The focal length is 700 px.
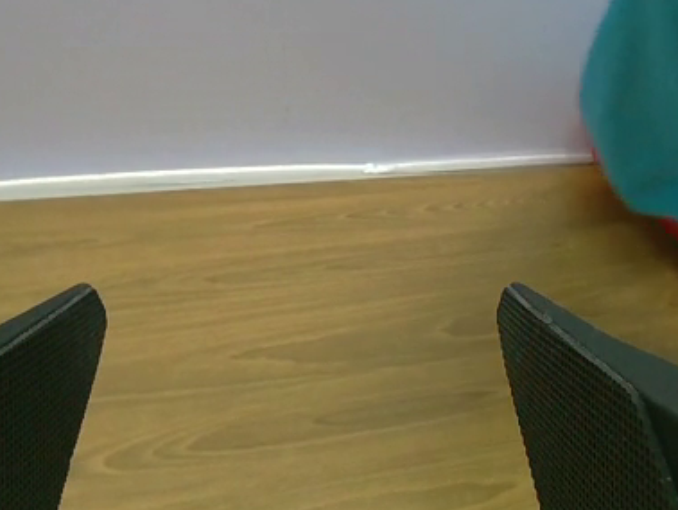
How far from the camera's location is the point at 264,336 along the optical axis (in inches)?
23.28

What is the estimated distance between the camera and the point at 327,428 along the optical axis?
0.532m

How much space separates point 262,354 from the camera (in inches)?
22.66

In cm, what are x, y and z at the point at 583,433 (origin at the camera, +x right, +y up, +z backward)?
(3.6, -2.6, -10.4)

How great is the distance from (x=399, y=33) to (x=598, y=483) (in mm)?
679

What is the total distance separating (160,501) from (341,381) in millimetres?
166

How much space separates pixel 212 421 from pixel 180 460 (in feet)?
0.127

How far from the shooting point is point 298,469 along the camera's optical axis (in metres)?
0.502

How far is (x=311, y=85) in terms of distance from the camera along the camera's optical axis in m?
0.735

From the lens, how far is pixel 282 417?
53.3cm

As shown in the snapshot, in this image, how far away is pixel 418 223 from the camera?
29.26 inches

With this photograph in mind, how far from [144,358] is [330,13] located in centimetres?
37.7

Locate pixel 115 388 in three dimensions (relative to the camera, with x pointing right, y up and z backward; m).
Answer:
(-0.168, -0.100, -0.529)

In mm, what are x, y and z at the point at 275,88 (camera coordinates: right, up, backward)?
(-67, 174, -725)

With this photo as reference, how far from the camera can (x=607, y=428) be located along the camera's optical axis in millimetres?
96

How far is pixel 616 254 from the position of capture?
0.751 meters

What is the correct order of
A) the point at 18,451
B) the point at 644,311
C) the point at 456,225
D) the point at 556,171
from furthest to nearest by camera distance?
the point at 556,171 → the point at 456,225 → the point at 644,311 → the point at 18,451

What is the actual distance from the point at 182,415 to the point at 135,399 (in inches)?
1.47

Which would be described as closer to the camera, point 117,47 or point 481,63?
point 117,47

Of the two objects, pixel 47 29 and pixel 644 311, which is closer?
pixel 47 29

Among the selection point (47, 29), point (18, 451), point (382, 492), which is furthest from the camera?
point (47, 29)

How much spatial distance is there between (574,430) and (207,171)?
68.1 centimetres

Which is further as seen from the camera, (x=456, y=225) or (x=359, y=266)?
(x=456, y=225)
